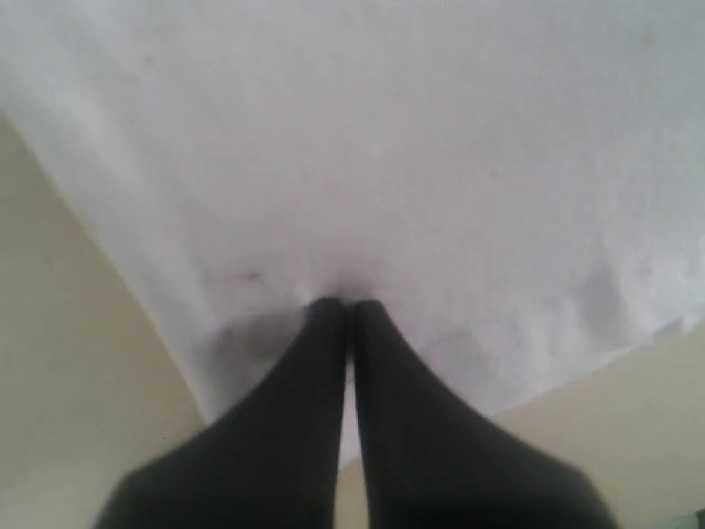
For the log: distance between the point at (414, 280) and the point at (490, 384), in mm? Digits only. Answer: 45
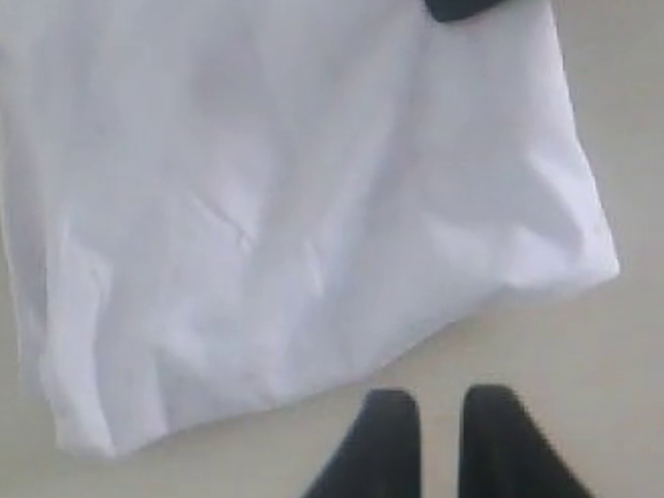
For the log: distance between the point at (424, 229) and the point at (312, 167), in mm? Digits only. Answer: 51
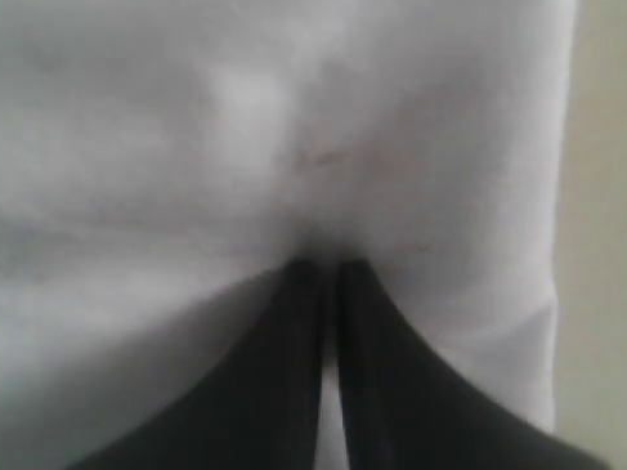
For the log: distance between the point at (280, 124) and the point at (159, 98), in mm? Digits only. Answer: 23
